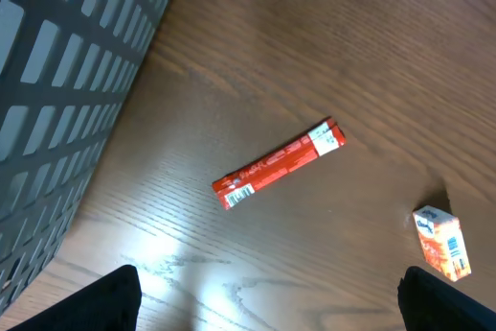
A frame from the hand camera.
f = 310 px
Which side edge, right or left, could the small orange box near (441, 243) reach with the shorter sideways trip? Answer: right
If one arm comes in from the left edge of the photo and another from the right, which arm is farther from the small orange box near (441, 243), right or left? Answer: left
